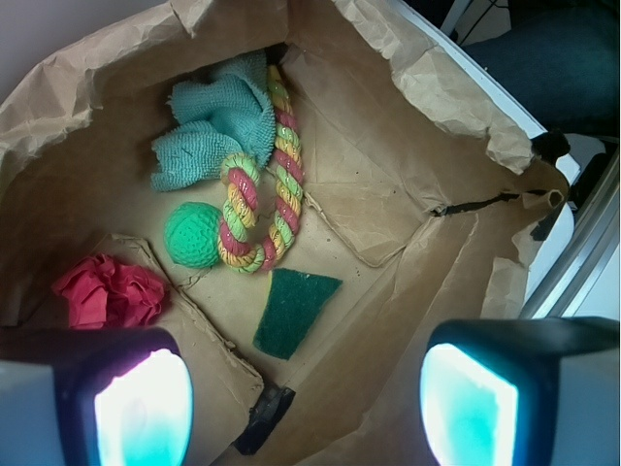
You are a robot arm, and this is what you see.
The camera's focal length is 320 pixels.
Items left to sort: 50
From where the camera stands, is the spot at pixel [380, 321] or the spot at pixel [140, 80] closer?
Closer: the spot at pixel [140, 80]
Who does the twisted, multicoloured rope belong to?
I can't tell from the photo who owns the rope.
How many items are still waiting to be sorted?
50 items
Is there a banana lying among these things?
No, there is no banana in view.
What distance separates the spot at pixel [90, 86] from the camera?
It's 0.127 meters away.
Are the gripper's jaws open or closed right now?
The gripper is open.
